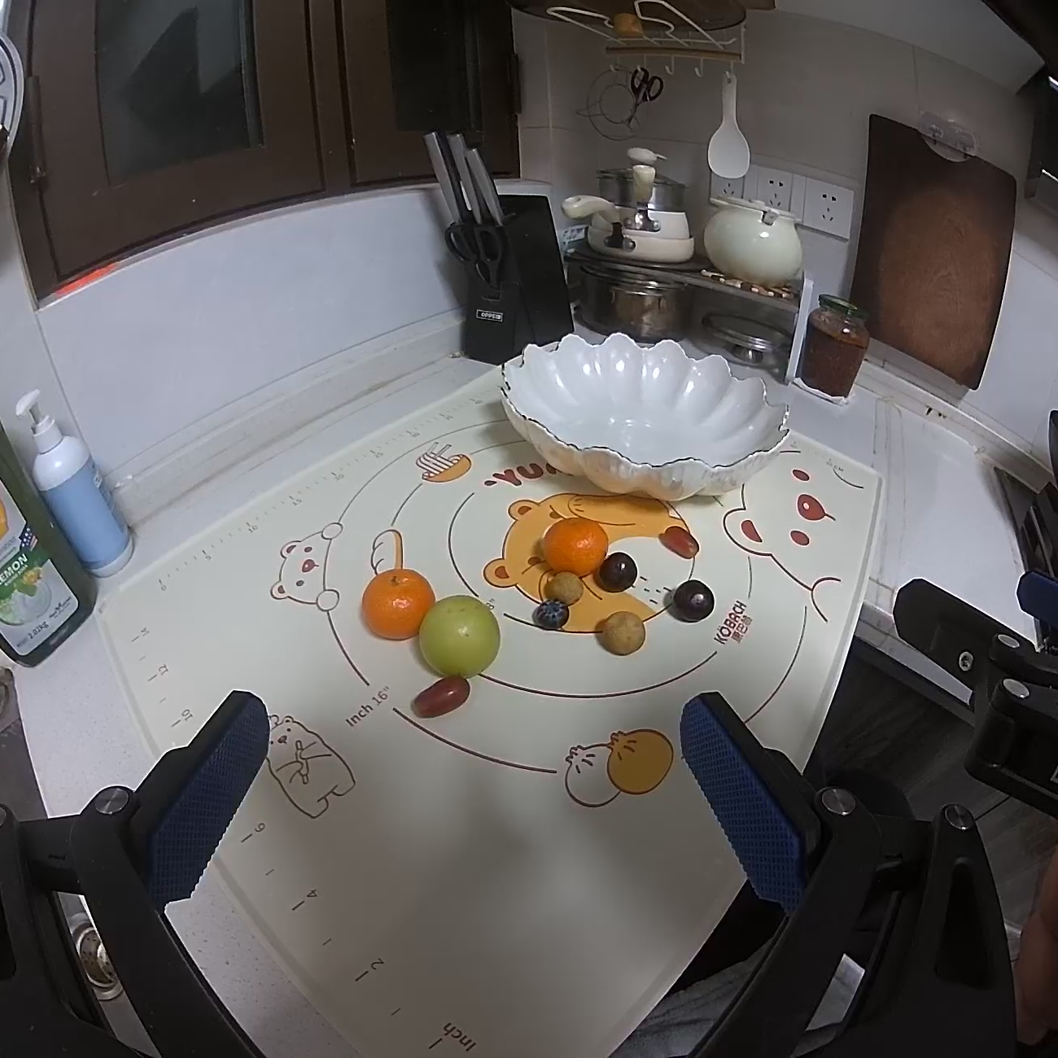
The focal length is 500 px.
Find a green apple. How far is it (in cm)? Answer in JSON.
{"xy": [460, 630], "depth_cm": 28.3}
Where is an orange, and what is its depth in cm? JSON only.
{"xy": [396, 601], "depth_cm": 30.8}
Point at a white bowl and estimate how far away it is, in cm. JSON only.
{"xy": [663, 424], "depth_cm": 50.8}
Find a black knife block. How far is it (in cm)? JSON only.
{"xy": [527, 310], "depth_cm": 60.8}
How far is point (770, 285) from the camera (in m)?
0.580
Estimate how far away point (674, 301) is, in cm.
67.0
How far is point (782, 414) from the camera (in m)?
0.405
